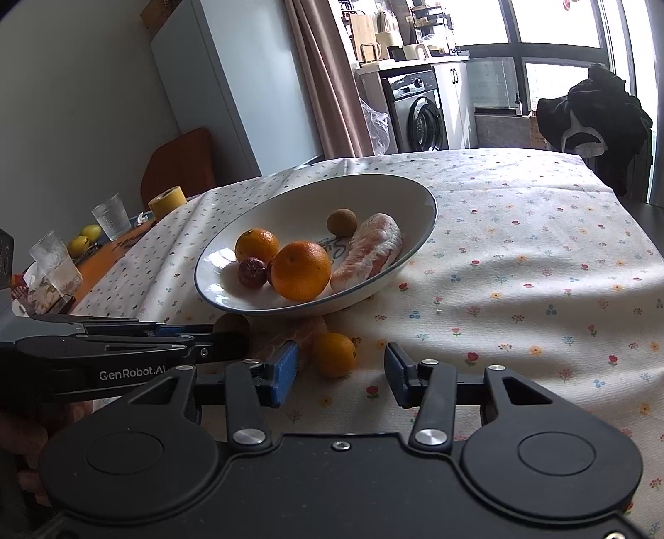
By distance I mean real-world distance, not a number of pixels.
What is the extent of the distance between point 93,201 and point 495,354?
1498 millimetres

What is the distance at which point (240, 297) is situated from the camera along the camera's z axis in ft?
0.794

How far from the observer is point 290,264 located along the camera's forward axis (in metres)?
0.209

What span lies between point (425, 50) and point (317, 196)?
201.5 cm

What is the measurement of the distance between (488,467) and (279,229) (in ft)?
0.996

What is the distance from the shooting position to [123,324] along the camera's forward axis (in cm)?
17.6

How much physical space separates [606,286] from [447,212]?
17.1cm

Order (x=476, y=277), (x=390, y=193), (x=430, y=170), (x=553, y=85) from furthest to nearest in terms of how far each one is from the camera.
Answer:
(x=553, y=85) > (x=430, y=170) > (x=390, y=193) > (x=476, y=277)

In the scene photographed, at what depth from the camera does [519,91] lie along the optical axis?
6.452 ft

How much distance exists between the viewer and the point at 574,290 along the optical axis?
160 millimetres

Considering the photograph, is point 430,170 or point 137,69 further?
point 137,69

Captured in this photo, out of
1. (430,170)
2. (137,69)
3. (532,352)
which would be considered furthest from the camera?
(137,69)

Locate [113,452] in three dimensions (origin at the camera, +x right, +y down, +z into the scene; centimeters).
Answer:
(-4.6, 3.6, 4.2)

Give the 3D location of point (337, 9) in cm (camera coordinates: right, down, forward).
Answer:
(-1.3, -121.7, 103.9)

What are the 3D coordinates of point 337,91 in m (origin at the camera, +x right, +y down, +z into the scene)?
(-0.013, -0.764, 1.136)

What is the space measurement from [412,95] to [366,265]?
69.18 inches

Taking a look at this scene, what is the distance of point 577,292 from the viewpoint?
0.515 ft

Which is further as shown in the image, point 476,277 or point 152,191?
point 152,191

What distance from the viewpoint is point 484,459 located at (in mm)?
46

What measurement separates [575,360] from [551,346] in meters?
0.018

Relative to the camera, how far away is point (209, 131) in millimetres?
1077

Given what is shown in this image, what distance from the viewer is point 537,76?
1.788 meters

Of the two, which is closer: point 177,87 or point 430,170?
point 430,170
